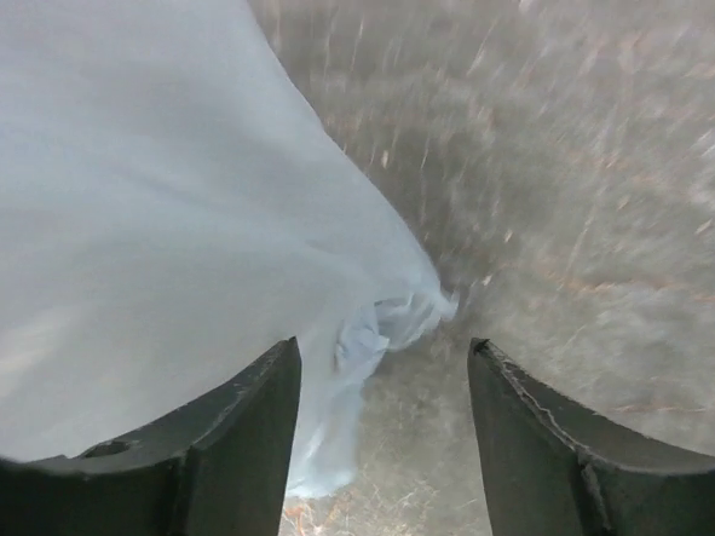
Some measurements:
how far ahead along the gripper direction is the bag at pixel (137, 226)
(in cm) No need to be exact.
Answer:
11cm.
